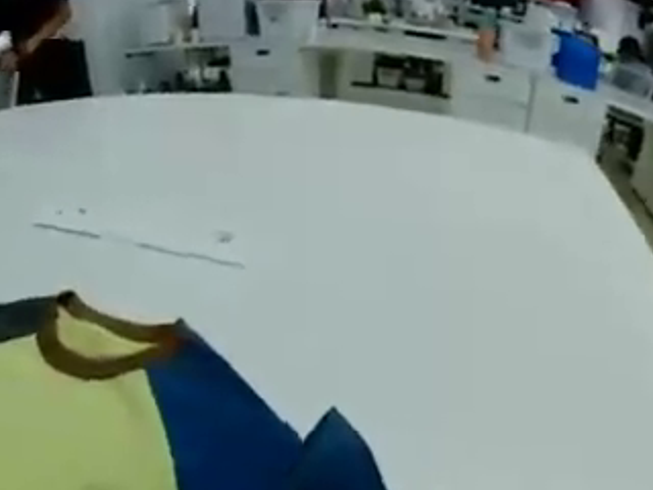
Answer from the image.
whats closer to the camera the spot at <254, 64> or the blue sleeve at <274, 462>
The blue sleeve at <274, 462>.
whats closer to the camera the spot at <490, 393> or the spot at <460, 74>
The spot at <490, 393>.
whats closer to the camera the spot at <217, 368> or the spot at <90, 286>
The spot at <217, 368>.
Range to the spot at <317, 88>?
98.1 inches.
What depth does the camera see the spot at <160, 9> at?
91.2 inches.
